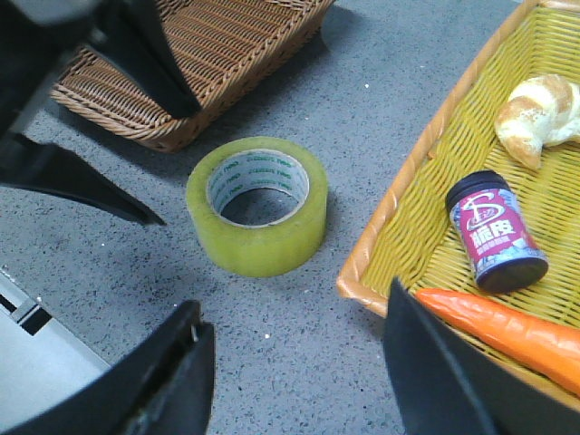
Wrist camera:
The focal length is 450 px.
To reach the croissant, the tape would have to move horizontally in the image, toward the right.
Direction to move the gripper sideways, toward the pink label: right.
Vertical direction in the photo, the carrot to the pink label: up.
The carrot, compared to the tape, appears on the right side in the image.
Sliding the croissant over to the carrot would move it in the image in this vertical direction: down.
